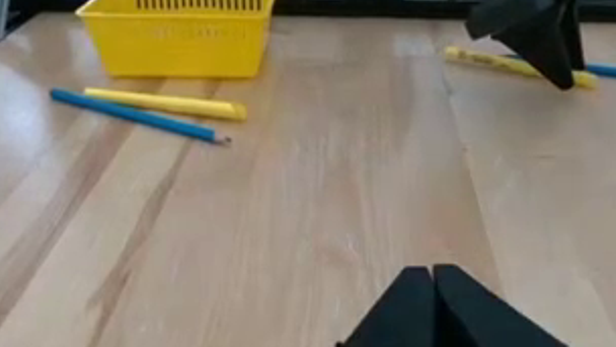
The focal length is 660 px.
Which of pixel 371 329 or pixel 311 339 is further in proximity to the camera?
pixel 311 339

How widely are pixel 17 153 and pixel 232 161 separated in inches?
5.68

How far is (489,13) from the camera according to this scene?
0.459 m

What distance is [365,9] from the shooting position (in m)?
0.710

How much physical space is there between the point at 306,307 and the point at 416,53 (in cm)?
36.4

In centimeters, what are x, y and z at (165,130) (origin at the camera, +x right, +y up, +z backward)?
(-10.1, 3.0, -47.8)

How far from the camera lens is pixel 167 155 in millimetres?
444

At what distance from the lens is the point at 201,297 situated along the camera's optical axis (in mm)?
319

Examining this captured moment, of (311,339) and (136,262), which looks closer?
(311,339)

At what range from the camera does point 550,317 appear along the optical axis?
29.7cm

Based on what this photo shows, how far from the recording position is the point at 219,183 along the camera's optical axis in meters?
0.412

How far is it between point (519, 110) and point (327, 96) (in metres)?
0.153

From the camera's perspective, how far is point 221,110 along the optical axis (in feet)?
1.599

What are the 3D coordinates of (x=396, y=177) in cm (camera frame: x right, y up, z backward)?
(5.7, -0.3, -41.4)

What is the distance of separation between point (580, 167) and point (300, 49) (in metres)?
0.302

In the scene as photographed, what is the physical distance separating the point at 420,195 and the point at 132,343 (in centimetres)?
18.7

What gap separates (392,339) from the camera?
0.247 feet

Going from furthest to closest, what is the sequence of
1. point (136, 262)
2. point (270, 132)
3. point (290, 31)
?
point (290, 31) → point (270, 132) → point (136, 262)

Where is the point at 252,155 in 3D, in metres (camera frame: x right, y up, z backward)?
(-0.036, 0.012, -0.442)

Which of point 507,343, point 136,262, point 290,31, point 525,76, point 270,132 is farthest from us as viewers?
point 290,31

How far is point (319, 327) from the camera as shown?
0.976 ft

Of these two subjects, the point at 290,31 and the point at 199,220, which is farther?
the point at 290,31

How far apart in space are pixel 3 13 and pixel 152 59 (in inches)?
8.32
